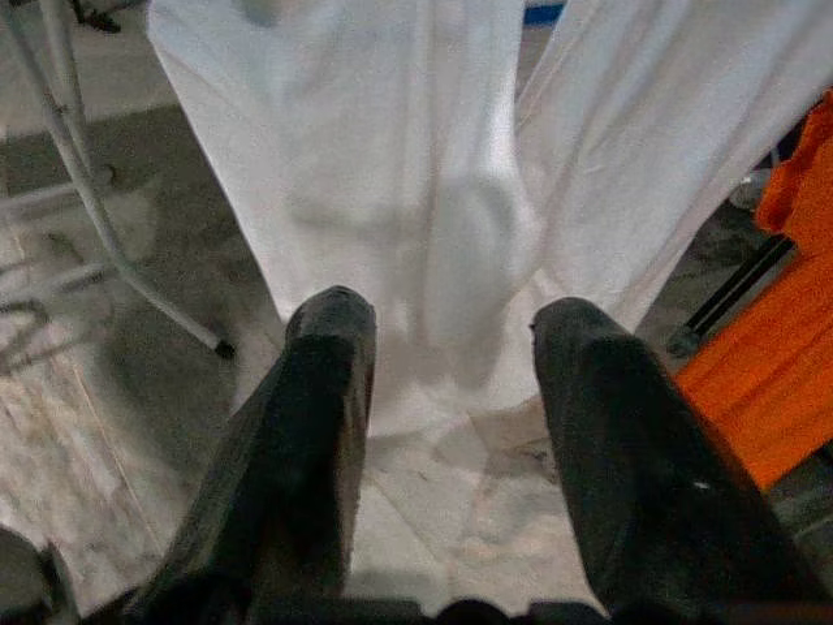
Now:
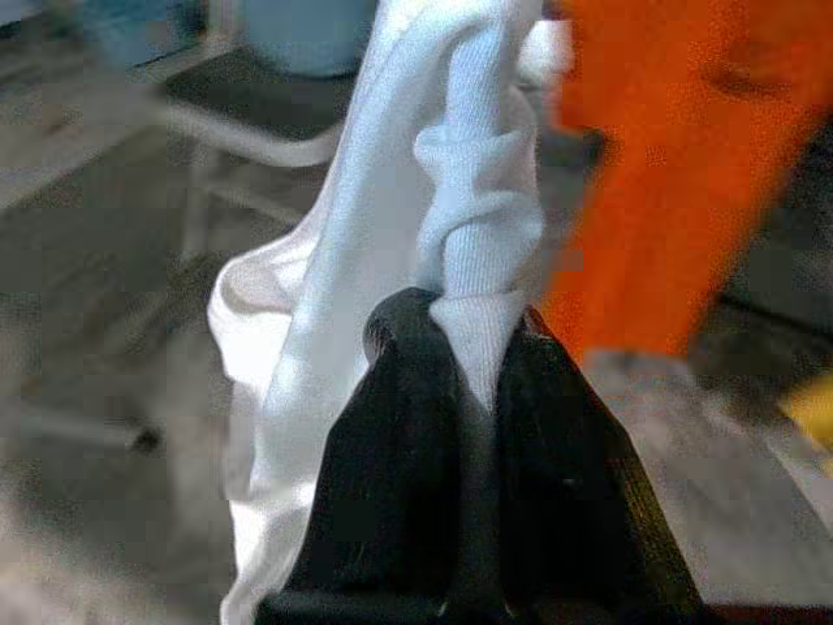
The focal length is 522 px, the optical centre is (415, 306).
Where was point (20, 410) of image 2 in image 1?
[131, 280]
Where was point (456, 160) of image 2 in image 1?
moved
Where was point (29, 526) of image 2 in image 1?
[103, 382]
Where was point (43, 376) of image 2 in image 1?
[160, 258]
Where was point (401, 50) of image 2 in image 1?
moved
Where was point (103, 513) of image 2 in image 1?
[165, 398]
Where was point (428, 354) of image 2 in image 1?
on the gripper
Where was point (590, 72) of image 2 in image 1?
[812, 170]
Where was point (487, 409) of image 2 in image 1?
moved
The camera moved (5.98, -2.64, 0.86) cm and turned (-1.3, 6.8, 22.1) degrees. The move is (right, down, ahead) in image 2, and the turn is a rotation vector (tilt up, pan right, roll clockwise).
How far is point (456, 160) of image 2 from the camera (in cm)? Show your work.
Match in image 1: it moved, so can't triangulate
Depth by eye ≈ 7.8 cm
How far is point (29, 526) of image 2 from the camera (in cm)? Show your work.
Match in image 1: (103, 382)
Lens distortion: small
Without the rotation = (103, 382) rotated by (1.3, -6.8, -22.1) degrees = (71, 508)
Parallax in x = 71 − 29 = 42 px
Pixels from centre = 71 − 415 = -344 px
Depth = (focal length × move right − pixels from centre × move ahead) ÷ parallax = (522 × 5.98 − (-344) × 0.86) ÷ 42 = (3121.56 − (-295.84)) ÷ 42 = 3417.4 ÷ 42 = 81.4 cm
